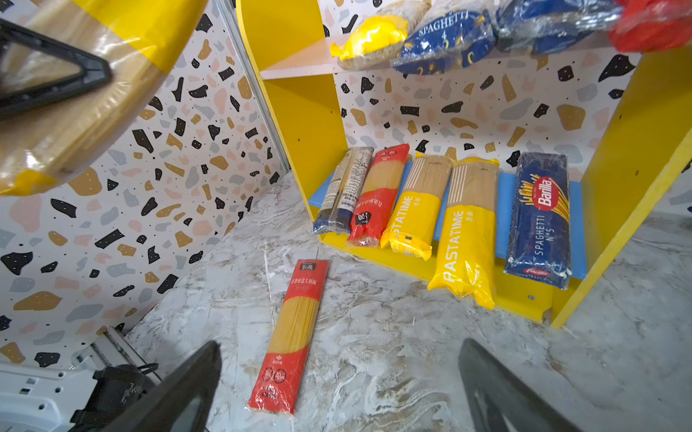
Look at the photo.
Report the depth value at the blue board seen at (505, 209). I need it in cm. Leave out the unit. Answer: 41.9
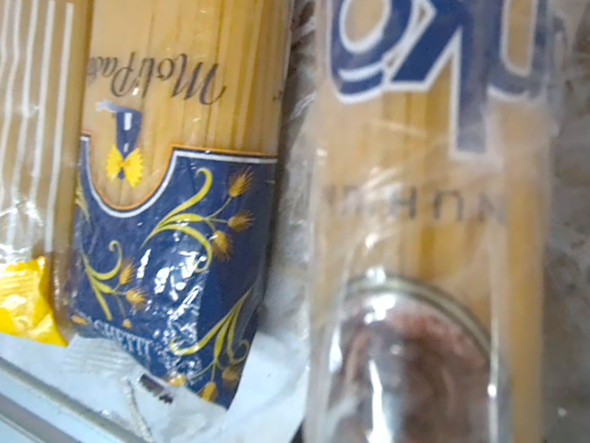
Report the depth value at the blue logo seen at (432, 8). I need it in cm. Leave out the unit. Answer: 5.4
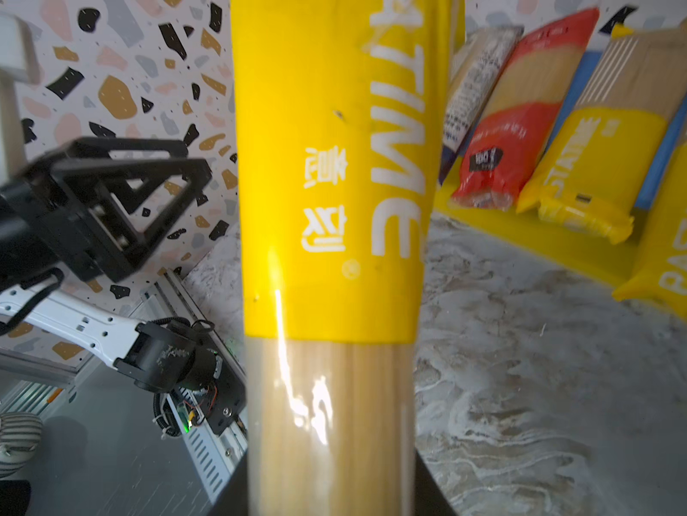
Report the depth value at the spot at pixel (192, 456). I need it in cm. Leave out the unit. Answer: 43.2
